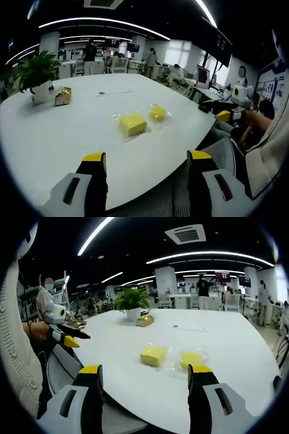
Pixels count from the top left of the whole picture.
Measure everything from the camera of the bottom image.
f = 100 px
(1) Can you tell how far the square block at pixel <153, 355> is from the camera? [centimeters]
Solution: 35.0
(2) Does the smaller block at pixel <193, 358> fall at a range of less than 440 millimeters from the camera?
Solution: Yep.
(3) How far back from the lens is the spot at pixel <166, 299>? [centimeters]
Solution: 349.3
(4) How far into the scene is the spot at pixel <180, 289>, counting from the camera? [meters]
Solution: 5.154
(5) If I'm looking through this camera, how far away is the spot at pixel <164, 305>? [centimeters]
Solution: 359.2
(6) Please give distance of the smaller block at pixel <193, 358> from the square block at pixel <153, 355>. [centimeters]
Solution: 15.1
